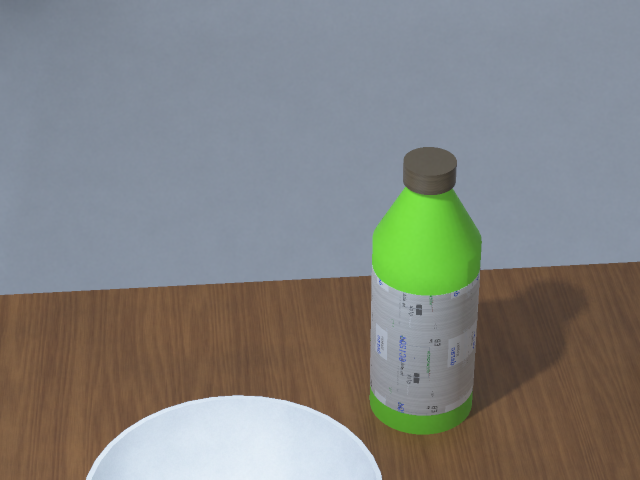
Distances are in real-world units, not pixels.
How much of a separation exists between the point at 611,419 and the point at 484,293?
0.145m

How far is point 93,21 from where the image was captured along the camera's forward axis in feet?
10.936

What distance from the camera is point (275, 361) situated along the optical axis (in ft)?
3.684

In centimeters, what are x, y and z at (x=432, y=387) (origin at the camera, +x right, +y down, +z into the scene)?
(6.6, 8.7, 104.5)

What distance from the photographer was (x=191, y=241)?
8.987ft

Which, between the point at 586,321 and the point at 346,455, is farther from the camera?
the point at 586,321

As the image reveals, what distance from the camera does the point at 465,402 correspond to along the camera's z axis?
106.8cm

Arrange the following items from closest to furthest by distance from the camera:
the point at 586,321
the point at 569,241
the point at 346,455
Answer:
the point at 346,455 → the point at 586,321 → the point at 569,241

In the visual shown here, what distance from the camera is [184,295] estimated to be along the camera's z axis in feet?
3.874

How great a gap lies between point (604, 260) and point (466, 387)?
5.482ft

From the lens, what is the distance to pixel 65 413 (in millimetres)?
1082

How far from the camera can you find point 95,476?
0.969 meters

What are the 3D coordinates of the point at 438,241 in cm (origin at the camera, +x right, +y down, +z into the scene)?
(6.7, 0.1, 99.4)

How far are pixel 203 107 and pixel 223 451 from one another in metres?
2.084

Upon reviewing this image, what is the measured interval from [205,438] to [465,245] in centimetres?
18.7

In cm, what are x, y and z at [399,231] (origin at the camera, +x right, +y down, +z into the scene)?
(4.5, -0.5, 100.0)

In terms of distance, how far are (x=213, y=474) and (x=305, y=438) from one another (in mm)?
57

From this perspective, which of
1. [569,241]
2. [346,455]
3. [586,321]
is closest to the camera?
[346,455]

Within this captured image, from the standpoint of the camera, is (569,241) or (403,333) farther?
(569,241)

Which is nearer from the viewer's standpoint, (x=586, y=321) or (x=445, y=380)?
(x=445, y=380)

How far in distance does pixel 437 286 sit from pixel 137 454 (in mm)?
195

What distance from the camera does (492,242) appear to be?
273.5 centimetres

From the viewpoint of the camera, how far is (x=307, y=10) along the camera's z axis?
3368 millimetres
